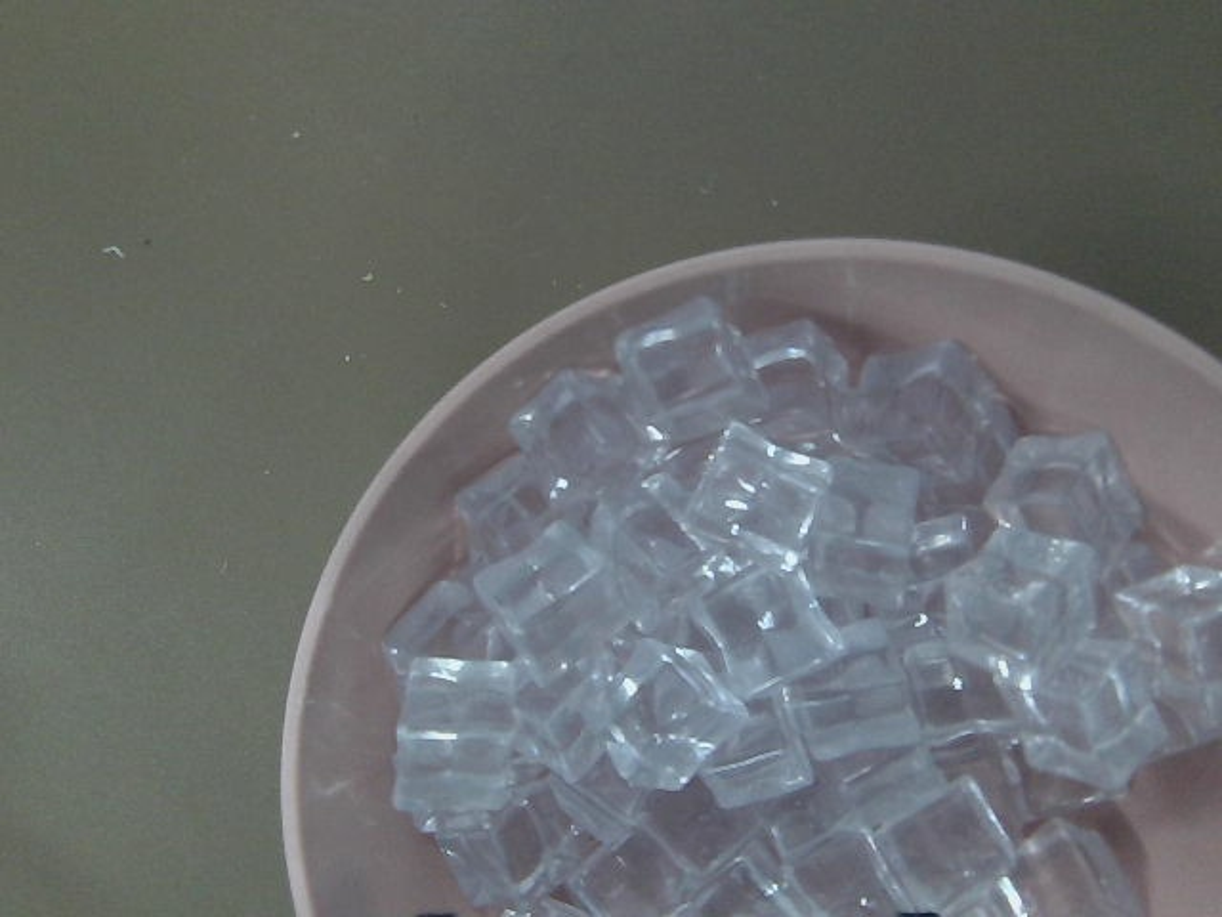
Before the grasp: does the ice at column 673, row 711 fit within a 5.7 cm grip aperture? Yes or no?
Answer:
Yes.
